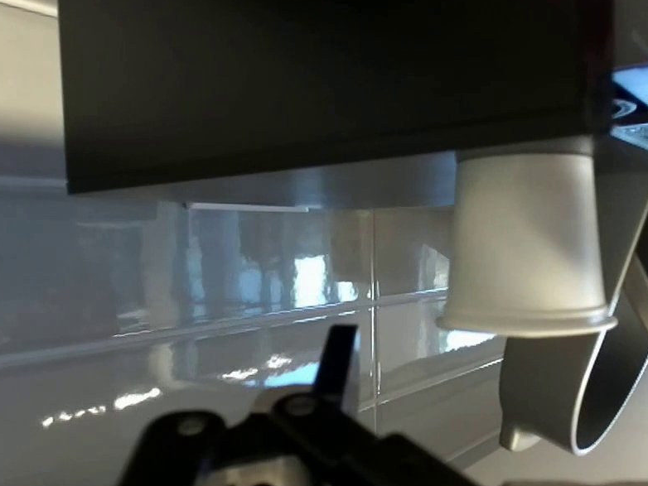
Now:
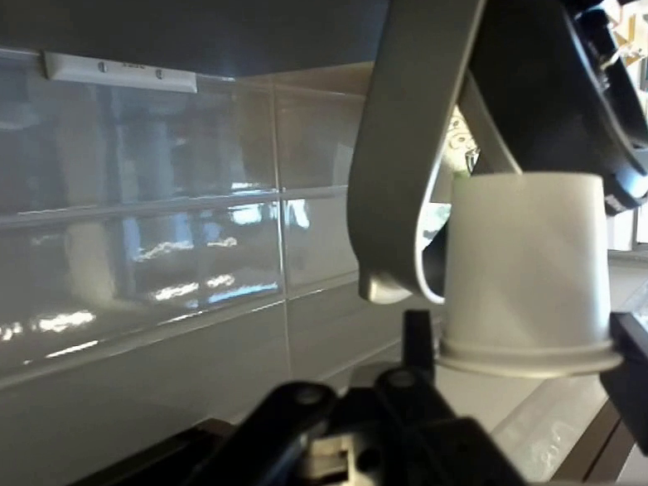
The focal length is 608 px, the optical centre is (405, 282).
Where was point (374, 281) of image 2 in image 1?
[517, 432]
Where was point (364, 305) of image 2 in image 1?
[444, 404]
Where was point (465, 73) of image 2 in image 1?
[631, 258]
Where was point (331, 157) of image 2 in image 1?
[417, 259]
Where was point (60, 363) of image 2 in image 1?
hidden
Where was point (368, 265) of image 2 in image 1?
[512, 418]
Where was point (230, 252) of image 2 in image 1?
hidden
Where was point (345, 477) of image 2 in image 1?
on the gripper
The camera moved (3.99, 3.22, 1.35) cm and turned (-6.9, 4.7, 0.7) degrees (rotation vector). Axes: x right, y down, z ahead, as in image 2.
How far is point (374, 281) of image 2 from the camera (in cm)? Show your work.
In image 1: (517, 432)
Lens distortion: small
Without the rotation = (517, 432) rotated by (6.9, -4.7, -0.7) degrees = (465, 354)
Shift in x = 465 - 374 = 91 px
Pixels from centre = 465 - 405 = 60 px
Depth = (focal length · move right - pixels from centre · move ahead) / shift = (608 · 3.99 - 60 · 1.35) / 91 = (2425.92 - 81) / 91 = 2344.92 / 91 = 25.8 cm
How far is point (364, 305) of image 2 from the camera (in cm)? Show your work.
In image 1: (444, 404)
Lens distortion: small
Without the rotation = (444, 404) rotated by (6.9, -4.7, -0.7) degrees = (395, 329)
Shift in x = 395 - 364 = 31 px
Pixels from centre = 395 - 405 = -10 px
Depth = (focal length · move right - pixels from centre · move ahead) / shift = (608 · 3.99 - (-10) · 1.35) / 31 = (2425.92 - (-13.5)) / 31 = 2439.42 / 31 = 78.7 cm
